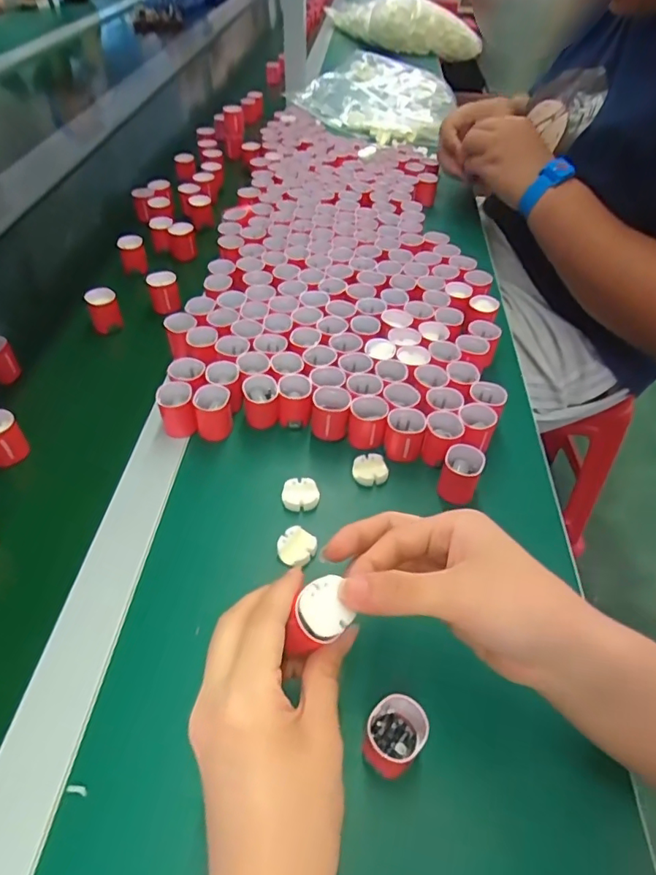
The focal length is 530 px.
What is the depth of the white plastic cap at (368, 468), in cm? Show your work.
Edges: (351, 470), (388, 470)
Real size ≈ 2.9 cm
Size in the image = 388 − 351 = 37 px
Distance from the camera = focal length × real size ÷ size in the image = 530 × 2.9 ÷ 37 = 41.5 cm
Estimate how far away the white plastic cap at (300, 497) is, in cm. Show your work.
Edges: (281, 494), (320, 494)
Real size ≈ 2.9 cm
Size in the image = 320 − 281 = 39 px
Distance from the camera = focal length × real size ÷ size in the image = 530 × 2.9 ÷ 39 = 39.4 cm
